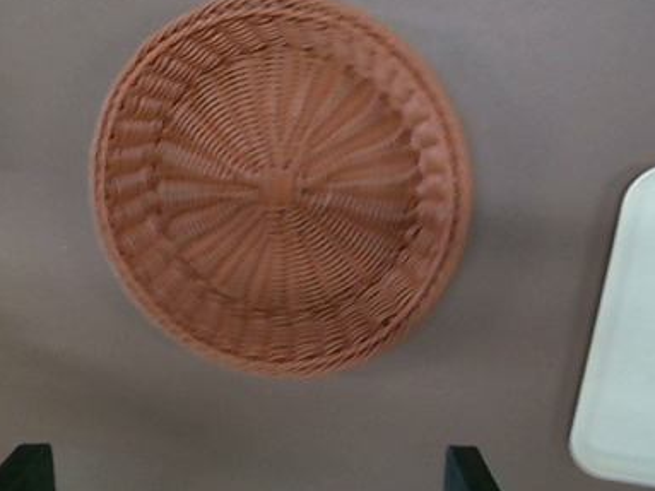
The round reddish-brown wicker basket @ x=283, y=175 has a depth from the camera of 21.2 in.
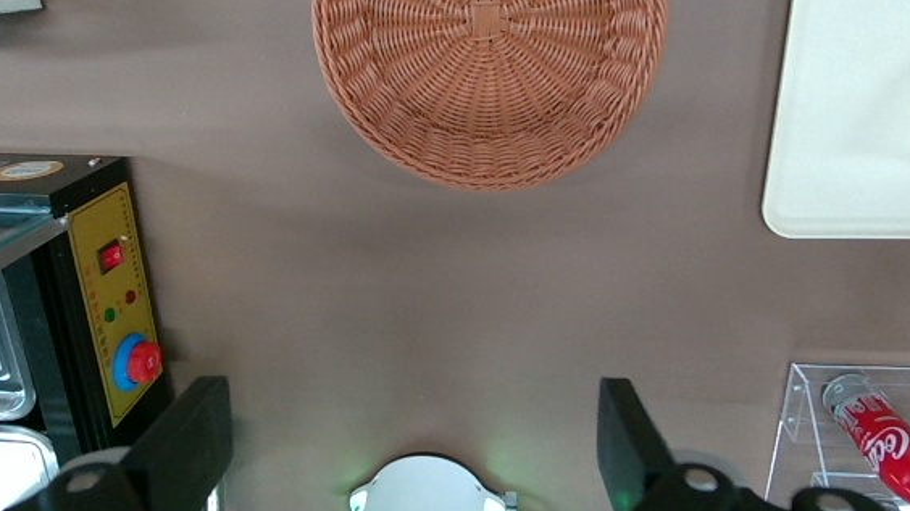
The round reddish-brown wicker basket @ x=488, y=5 has a depth from the camera of 21.8 in.
